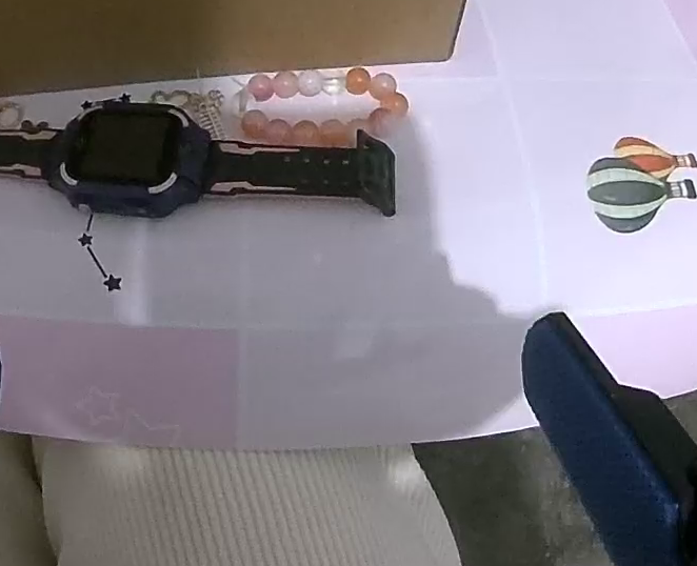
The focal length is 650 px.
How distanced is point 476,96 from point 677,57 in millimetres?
110

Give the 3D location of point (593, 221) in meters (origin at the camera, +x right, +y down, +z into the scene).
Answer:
(0.091, -0.019, 0.228)

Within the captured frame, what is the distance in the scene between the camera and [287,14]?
212 mm

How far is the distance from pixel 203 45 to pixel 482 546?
614 millimetres

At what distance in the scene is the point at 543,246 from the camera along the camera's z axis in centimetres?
22.3

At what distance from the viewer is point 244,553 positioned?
0.627 ft

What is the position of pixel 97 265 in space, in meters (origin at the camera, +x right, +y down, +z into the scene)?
(-0.085, -0.004, 0.210)

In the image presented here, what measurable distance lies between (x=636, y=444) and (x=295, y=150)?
0.166 m

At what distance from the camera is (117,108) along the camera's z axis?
0.209m

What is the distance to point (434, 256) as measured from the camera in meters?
0.220

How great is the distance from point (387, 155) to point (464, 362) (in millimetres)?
76

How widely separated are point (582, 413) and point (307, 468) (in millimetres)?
124

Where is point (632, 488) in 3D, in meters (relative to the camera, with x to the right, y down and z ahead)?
(0.038, 0.029, 0.079)

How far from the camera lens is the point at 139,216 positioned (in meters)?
0.212

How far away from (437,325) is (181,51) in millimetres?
134

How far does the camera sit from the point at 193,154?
0.683 ft

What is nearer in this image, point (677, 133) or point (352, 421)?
point (352, 421)

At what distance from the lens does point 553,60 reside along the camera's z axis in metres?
0.257

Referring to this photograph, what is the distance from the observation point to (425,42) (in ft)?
0.777

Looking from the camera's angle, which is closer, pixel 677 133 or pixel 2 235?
pixel 2 235

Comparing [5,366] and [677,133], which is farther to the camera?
[677,133]
